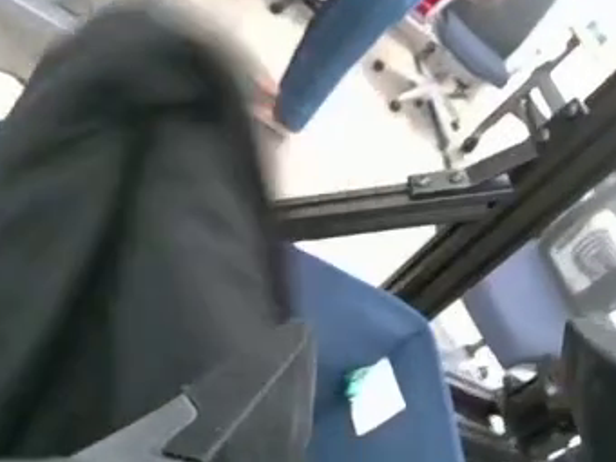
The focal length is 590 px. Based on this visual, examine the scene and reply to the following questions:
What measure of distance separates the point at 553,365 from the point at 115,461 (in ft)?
1.940

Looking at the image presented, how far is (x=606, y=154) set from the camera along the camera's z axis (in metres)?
0.332

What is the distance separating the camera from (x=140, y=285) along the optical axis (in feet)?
0.802

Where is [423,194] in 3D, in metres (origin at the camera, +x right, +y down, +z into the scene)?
(0.072, -0.022, 0.359)

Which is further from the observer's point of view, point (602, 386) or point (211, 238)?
point (211, 238)

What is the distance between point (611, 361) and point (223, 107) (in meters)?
0.225

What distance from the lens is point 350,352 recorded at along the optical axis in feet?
1.258

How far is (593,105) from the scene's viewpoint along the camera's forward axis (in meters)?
0.327

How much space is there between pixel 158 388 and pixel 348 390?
18.8 centimetres

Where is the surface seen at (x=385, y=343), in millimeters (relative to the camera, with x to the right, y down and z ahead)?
(52, 74, 383)

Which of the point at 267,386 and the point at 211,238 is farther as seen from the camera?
the point at 211,238

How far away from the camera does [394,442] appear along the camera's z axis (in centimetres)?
34.4

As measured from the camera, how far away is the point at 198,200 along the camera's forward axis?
0.261m

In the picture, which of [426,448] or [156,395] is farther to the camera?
[426,448]

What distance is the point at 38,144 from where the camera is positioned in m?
0.244

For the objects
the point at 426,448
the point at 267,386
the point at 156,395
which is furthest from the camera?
the point at 426,448

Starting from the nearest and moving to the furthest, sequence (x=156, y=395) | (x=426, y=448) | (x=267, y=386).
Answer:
(x=267, y=386) → (x=156, y=395) → (x=426, y=448)

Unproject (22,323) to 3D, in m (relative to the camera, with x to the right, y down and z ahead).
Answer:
(-0.104, 0.034, 0.229)

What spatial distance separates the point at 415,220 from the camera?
36.3 cm

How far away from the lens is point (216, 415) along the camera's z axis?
7.0 cm

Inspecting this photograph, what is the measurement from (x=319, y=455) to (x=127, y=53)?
0.874 ft

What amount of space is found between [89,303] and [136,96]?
3.45 inches

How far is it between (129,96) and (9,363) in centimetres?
11.4
